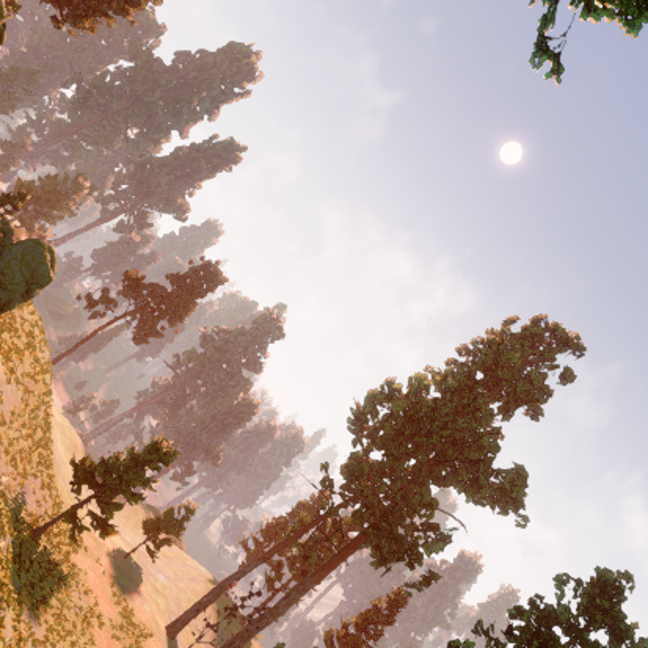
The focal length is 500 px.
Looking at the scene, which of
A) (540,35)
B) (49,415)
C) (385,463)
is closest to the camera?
(540,35)

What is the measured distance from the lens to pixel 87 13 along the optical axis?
1728 inches

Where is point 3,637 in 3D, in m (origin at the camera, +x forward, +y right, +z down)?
(13.16, -8.08, 8.00)

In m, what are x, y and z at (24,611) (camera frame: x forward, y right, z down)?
(24.21, -13.94, 13.49)

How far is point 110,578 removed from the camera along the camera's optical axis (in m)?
33.2

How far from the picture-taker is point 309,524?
132ft

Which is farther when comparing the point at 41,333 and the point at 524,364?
the point at 524,364

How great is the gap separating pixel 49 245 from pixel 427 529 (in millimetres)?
30330

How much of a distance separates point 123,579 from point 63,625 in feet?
27.0

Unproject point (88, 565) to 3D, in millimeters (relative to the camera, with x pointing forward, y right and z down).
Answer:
(32137, -14586, 15155)

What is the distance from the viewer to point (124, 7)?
43796mm

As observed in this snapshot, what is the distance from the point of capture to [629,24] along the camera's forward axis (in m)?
10.1

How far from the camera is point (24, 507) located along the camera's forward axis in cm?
2891

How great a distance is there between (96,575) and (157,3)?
153 ft

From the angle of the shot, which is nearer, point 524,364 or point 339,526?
point 339,526

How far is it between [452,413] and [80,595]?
28901mm

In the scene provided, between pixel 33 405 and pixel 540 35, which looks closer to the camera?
pixel 540 35

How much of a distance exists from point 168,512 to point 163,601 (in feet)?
24.5

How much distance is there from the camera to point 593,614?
884 inches

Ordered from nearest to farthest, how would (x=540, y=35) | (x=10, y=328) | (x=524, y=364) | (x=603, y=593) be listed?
(x=540, y=35), (x=603, y=593), (x=10, y=328), (x=524, y=364)

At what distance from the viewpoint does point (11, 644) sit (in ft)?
45.8

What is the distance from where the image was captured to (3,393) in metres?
25.9

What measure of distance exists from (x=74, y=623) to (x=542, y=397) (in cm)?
3848
